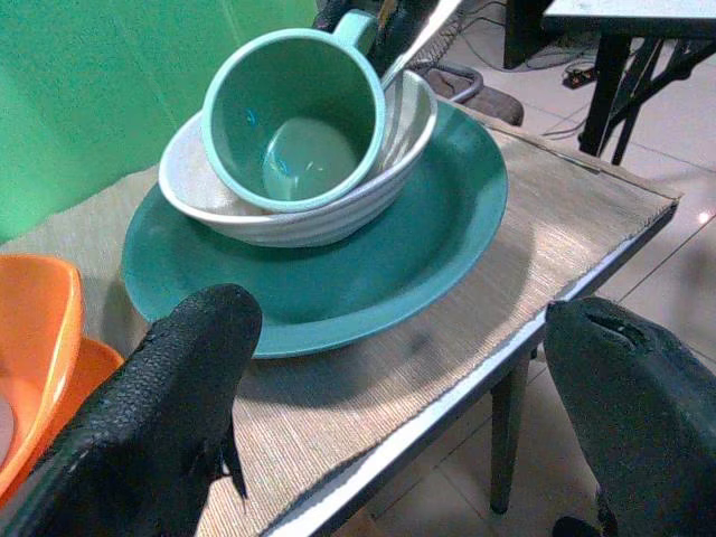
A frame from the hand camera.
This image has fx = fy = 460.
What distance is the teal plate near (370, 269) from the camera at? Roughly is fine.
25 centimetres
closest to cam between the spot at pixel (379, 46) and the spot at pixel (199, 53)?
The spot at pixel (379, 46)
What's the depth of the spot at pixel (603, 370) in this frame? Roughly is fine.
8 centimetres
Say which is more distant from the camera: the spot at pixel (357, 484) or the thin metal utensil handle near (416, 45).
The thin metal utensil handle near (416, 45)
